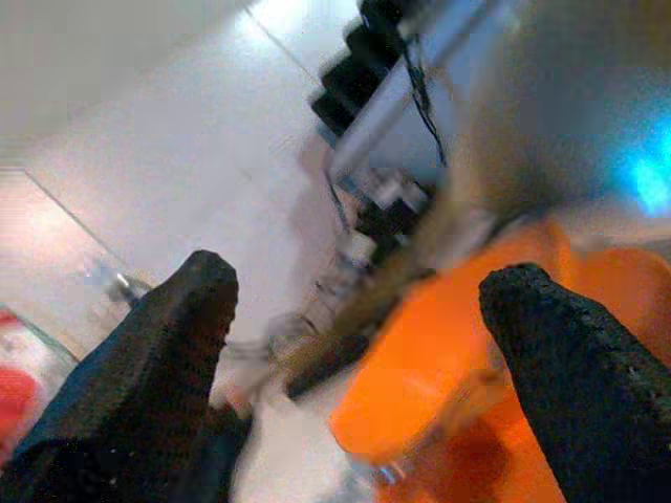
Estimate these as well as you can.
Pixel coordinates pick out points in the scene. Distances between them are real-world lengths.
need distance pixel (344, 181) to pixel (71, 278)
=> 53 cm
How far is pixel (161, 20) away from pixel (619, 394)?
=> 99 cm
I'm trying to tell which is farther from the camera, pixel (161, 20) or pixel (619, 394).
=> pixel (161, 20)
